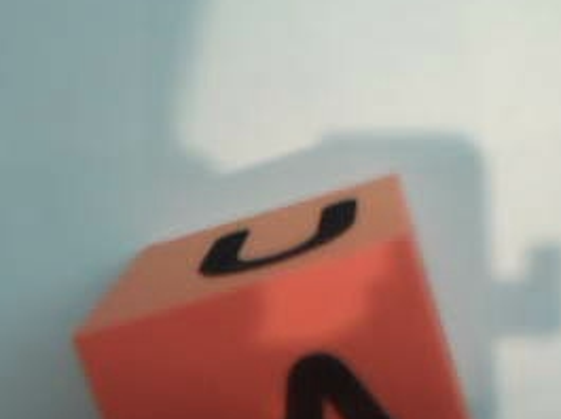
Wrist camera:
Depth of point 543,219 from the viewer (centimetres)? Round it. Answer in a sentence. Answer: In this image, the depth of point 543,219 is roughly 19 cm.
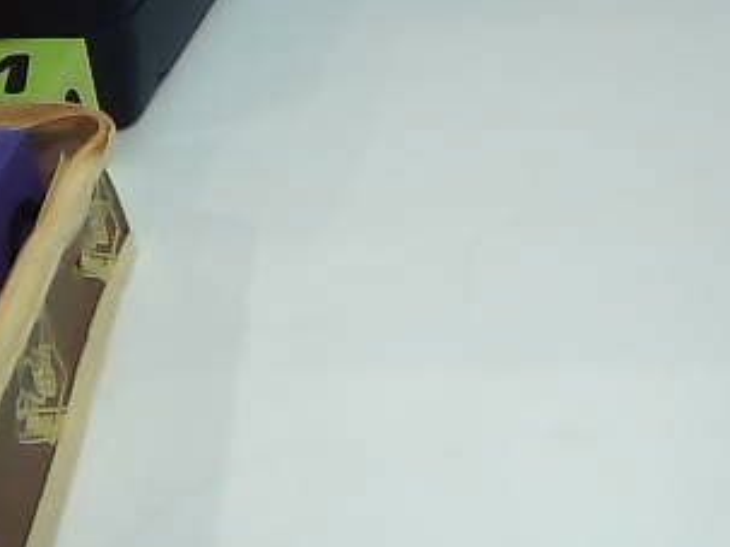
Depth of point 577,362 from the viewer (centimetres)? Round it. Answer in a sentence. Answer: In this image, the depth of point 577,362 is roughly 32 cm.
